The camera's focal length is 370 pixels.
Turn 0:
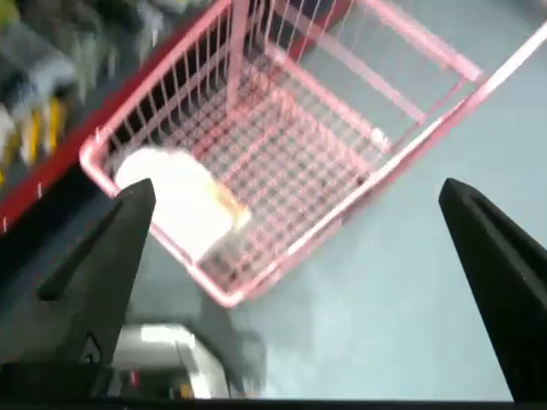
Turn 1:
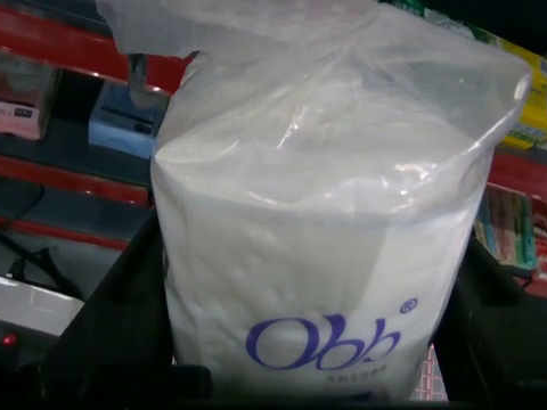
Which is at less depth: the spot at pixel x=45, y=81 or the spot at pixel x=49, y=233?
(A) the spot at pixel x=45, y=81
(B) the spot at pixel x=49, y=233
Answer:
(A)
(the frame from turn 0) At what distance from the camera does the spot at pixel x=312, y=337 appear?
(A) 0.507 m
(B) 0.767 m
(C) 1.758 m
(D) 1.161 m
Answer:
(D)
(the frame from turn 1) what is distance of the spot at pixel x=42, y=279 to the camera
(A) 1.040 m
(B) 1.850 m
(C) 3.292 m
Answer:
(A)
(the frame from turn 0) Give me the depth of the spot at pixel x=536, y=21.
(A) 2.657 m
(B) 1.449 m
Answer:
(B)
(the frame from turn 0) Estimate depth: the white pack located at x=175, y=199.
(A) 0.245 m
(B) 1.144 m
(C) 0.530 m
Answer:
(C)
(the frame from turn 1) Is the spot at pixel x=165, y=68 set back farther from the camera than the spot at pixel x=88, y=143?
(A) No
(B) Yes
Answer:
(A)
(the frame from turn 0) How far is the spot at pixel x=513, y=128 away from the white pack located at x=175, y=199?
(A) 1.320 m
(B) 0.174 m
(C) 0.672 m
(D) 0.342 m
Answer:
(A)
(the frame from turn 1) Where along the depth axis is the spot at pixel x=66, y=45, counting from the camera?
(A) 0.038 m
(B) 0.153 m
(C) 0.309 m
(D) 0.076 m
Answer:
(C)
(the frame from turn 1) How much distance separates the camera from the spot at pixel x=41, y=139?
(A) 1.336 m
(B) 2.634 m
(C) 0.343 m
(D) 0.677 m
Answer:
(D)
